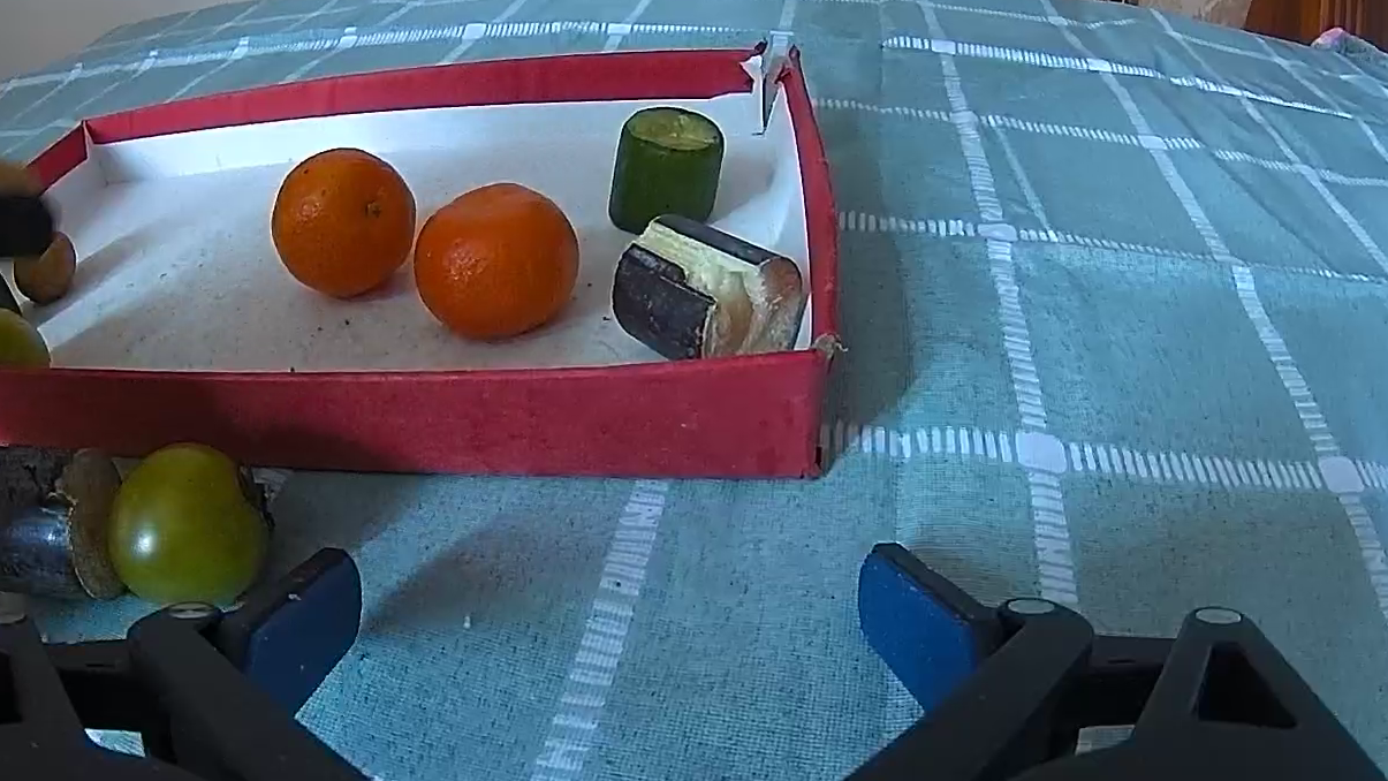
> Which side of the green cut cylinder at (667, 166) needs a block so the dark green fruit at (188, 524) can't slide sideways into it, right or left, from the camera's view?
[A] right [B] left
B
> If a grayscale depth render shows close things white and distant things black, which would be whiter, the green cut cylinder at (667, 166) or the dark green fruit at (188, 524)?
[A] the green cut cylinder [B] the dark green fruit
B
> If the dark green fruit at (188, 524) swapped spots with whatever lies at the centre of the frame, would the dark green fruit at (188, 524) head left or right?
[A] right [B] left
A
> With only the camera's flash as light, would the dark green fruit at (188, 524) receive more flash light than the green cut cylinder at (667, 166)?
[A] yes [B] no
A
